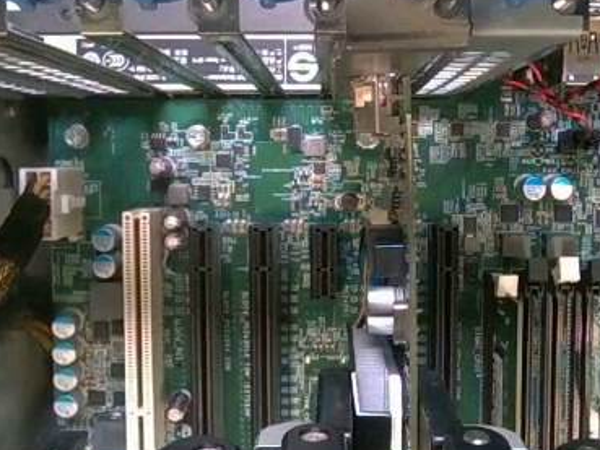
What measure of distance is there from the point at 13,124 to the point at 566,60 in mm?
181

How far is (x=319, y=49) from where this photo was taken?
131mm

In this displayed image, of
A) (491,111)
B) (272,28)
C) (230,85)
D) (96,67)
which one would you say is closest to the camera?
(272,28)

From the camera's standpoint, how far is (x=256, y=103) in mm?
219

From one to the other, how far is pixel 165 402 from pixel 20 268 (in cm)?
8.2

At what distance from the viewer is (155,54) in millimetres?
136

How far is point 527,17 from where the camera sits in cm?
10.6

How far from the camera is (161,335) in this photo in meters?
0.226

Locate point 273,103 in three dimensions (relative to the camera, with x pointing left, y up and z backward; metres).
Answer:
(0.009, 0.042, -0.218)

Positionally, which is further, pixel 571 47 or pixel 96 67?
pixel 571 47

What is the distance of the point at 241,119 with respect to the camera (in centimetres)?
21.9

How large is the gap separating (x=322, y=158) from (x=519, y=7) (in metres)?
0.119

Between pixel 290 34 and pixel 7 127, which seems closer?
pixel 290 34

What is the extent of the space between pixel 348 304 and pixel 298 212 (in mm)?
37

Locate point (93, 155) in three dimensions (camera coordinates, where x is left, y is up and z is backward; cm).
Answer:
(7.1, 2.4, -22.3)

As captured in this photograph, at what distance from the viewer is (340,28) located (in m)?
0.110

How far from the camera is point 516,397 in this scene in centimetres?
22.2

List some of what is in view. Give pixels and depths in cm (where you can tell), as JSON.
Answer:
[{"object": "green motherboard", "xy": [267, 169], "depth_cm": 22.1}, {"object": "gpu", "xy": [379, 312]}]
